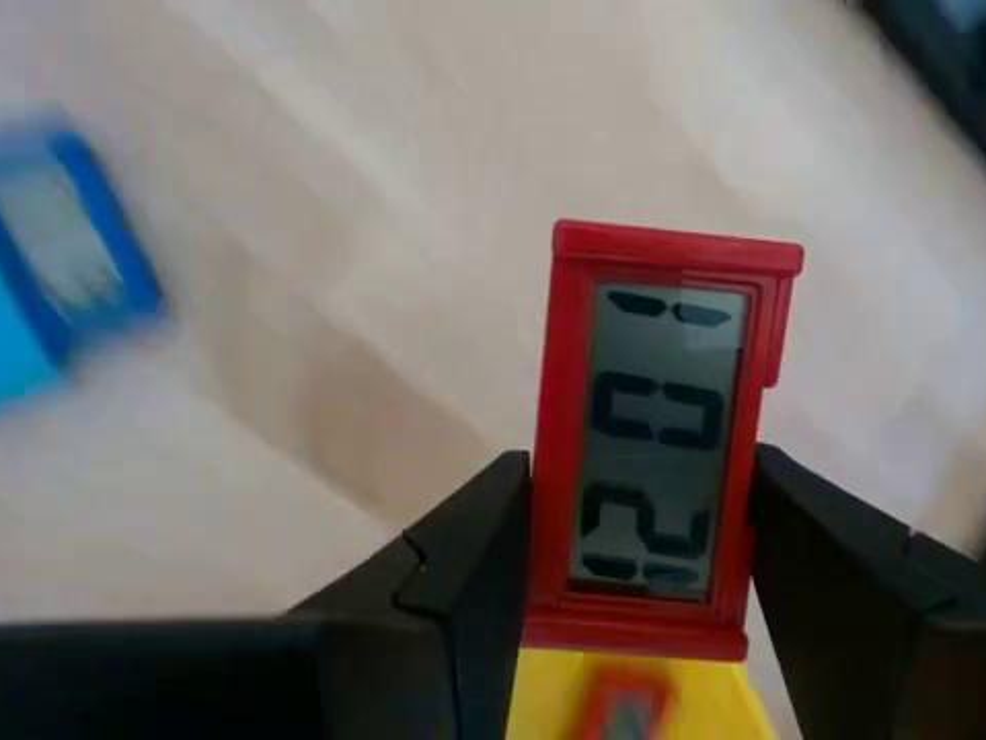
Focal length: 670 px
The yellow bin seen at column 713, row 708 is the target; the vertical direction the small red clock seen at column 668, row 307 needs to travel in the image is down.
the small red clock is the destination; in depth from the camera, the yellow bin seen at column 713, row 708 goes closer
